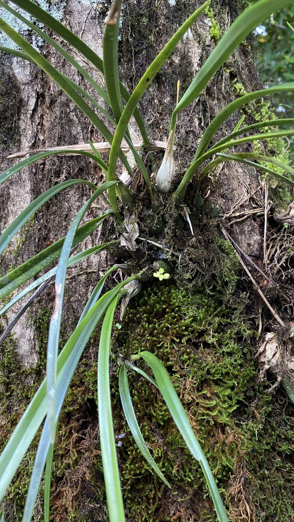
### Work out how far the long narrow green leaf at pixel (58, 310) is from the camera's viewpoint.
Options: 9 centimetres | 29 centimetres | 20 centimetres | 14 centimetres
29 centimetres

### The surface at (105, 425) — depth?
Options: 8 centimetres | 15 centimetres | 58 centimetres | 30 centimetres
30 centimetres

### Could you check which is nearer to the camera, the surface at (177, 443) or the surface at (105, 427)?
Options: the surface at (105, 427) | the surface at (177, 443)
the surface at (105, 427)

